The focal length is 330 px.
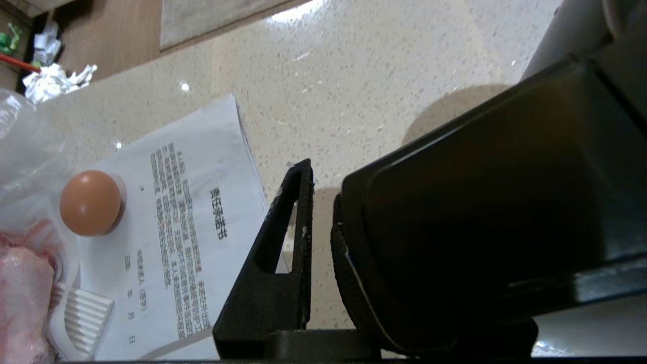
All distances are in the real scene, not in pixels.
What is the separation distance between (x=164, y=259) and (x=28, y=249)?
0.425 ft

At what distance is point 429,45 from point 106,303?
35.2 centimetres

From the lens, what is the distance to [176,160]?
307 mm

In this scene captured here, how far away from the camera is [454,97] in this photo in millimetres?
258

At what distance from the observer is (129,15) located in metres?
2.00

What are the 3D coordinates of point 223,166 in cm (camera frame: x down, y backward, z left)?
(-1.4, -29.0, 8.5)

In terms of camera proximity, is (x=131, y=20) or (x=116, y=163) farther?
(x=131, y=20)

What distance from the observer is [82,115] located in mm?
374

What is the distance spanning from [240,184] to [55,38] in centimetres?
264.1

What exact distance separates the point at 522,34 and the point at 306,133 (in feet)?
0.64

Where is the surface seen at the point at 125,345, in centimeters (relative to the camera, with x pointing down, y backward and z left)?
(13.1, -25.7, 15.5)

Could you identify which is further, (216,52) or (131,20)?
(131,20)

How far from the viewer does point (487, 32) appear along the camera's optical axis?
0.27m

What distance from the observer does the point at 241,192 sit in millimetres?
276

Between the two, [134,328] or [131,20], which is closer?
[134,328]

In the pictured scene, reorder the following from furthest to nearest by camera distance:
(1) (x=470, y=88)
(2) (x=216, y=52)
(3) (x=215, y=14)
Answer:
(3) (x=215, y=14)
(2) (x=216, y=52)
(1) (x=470, y=88)

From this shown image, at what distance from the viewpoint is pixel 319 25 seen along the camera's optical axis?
325 mm

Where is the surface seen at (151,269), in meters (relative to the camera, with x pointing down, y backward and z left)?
(0.074, -0.274, 0.142)

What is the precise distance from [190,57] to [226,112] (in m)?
0.10

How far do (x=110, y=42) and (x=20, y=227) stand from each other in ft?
6.97

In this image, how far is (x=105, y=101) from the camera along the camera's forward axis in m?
0.37

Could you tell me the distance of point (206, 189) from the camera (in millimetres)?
286

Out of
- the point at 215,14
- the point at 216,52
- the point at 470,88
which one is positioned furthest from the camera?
the point at 215,14
